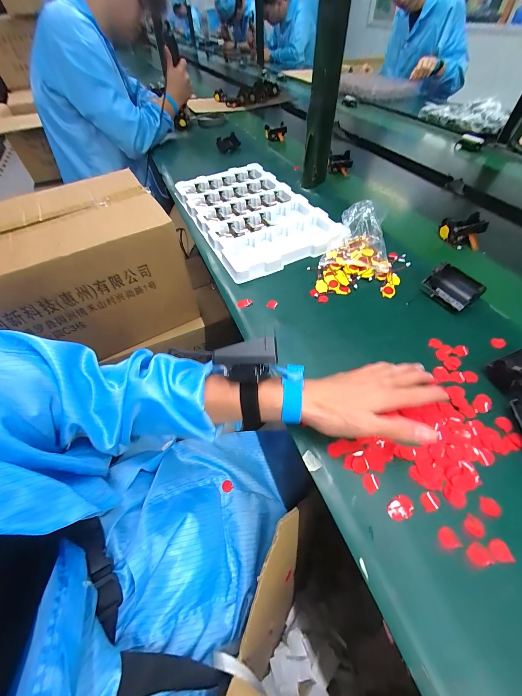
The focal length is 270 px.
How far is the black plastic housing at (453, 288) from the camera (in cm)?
41.4
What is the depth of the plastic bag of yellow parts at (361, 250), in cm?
47.2
